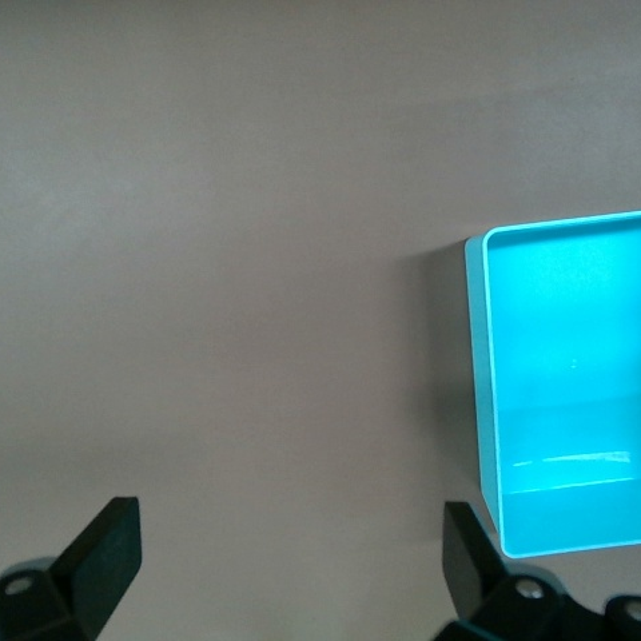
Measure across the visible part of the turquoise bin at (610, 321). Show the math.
Real span ≈ 33.3 cm
Edge pixels: (608, 215), (631, 543)
Span in pixels = sqrt((631 - 608)^2 + (543 - 215)^2) = 329 px
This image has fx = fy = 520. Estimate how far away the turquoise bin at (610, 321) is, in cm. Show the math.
Distance = focal length * real span / span in pixels = 520 * 33.3 / 329 = 52.6 cm
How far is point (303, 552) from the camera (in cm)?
61.3
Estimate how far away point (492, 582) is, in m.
0.112
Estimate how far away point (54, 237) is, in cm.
54.6
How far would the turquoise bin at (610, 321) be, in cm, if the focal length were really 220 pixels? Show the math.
Distance = focal length * real span / span in pixels = 220 * 33.3 / 329 = 22.3 cm
